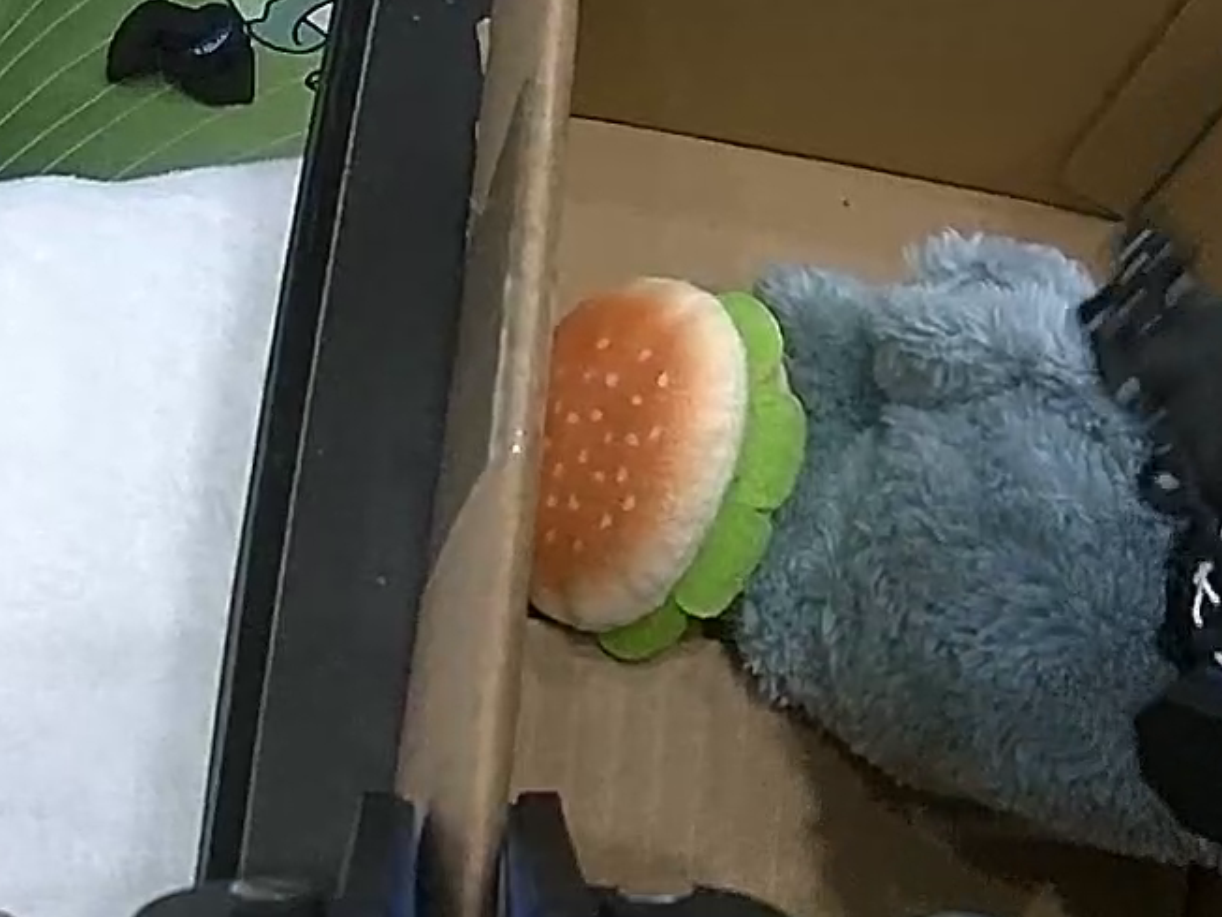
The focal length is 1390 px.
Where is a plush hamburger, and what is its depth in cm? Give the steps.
Position in the image: (672, 423)
Edge pixels: (656, 654), (685, 282)
Apparent span = sqrt((685 - 656)^2 + (654 - 282)^2) = 373 px
Physical span ≈ 5.9 cm
Depth = focal length * physical span / apparent span = 1390 * 5.9 / 373 = 22.0 cm
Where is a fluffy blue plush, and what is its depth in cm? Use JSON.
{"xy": [953, 592], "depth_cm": 18.5}
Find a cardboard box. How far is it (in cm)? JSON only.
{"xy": [786, 19], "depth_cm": 25.1}
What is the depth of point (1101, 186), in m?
0.27
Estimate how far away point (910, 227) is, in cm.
27.7
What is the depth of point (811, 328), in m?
0.23
